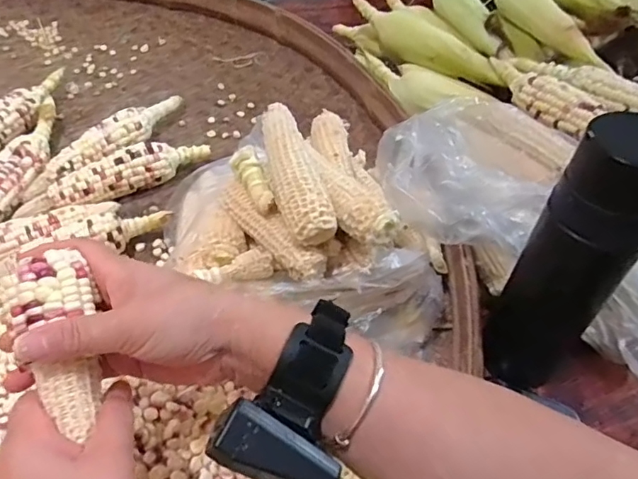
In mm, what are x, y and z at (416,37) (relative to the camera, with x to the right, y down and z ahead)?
(130, -274, 719)

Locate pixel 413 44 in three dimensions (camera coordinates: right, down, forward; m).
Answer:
(0.127, -0.268, 0.727)

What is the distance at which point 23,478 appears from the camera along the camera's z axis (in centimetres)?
24.4

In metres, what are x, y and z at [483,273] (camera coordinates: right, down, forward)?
(0.149, 0.030, 0.504)

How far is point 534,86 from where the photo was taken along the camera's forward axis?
2.074 ft

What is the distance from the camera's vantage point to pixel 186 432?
400 mm

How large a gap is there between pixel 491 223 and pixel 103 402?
0.314 metres

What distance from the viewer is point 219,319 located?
29.1 cm

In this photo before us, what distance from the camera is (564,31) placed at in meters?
0.723

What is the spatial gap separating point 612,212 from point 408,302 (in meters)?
0.176

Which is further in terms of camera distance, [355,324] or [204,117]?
[204,117]

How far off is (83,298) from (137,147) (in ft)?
1.069

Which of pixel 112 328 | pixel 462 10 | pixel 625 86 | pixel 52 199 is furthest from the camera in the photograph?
pixel 462 10

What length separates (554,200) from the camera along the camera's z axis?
357mm

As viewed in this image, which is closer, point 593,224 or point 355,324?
point 593,224

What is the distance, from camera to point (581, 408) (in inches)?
18.58

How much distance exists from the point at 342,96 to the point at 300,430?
50.5cm

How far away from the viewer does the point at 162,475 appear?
0.374m

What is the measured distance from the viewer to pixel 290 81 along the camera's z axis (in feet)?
2.448

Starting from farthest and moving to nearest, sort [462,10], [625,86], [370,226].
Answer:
[462,10] > [625,86] > [370,226]

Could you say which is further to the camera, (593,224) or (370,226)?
(370,226)

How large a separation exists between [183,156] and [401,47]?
34.7 cm

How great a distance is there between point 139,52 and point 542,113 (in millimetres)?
587
